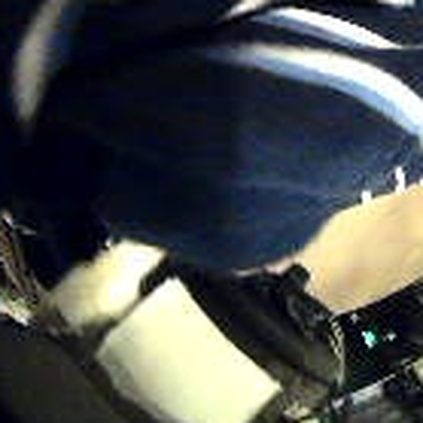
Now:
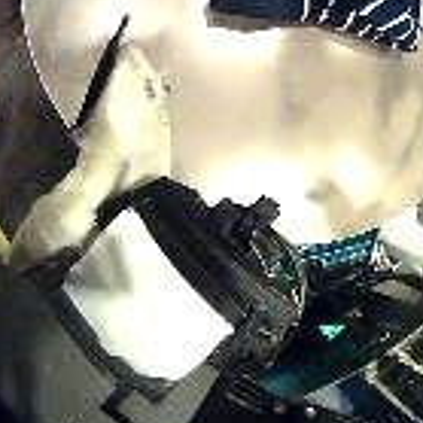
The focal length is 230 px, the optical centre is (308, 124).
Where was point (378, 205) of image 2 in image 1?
[418, 271]
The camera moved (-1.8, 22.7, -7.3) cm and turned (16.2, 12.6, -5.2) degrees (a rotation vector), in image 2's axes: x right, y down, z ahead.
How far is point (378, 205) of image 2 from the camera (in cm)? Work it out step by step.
Same point in image 1: (418, 271)
Lens distortion: too large to triangulate
Estimated depth ≈ 35.2 cm
